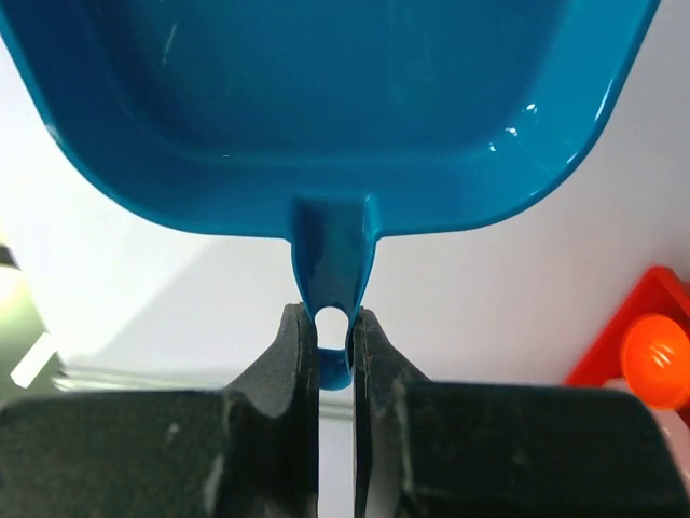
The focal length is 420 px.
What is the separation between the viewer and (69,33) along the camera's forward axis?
3.49 inches

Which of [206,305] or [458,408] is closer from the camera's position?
[458,408]

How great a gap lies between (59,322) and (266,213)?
2.517ft

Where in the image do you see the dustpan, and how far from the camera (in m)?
(325,108), 0.107 m

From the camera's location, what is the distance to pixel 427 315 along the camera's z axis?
2.130 feet

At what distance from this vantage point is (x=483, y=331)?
2.179 feet

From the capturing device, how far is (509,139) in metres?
0.107

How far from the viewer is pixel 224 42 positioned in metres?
0.098

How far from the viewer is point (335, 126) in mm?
110

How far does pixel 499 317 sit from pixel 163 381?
2.000ft

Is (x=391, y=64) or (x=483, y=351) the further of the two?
(x=483, y=351)

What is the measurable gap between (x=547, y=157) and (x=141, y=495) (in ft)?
0.330

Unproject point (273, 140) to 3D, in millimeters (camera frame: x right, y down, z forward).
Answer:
(-19, -32, 112)

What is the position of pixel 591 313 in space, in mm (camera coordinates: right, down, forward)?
(364, 77, 624)

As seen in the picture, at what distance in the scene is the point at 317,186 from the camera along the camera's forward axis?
11.1 cm

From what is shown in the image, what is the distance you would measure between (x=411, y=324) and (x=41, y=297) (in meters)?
0.591

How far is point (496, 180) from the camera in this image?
0.105 meters

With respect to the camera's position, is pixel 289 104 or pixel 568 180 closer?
pixel 289 104
